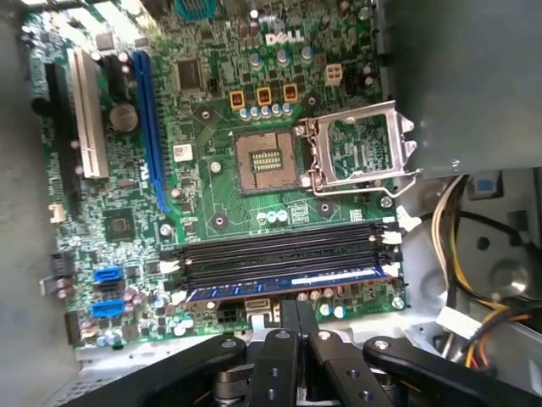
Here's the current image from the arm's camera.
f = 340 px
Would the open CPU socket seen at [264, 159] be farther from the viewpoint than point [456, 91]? yes
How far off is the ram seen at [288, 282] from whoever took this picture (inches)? 8.7
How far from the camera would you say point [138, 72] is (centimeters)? 22.6
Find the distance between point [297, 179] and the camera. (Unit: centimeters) 23.4
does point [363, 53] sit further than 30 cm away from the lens no
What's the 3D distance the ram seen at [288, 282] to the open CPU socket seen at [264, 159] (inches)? 3.4
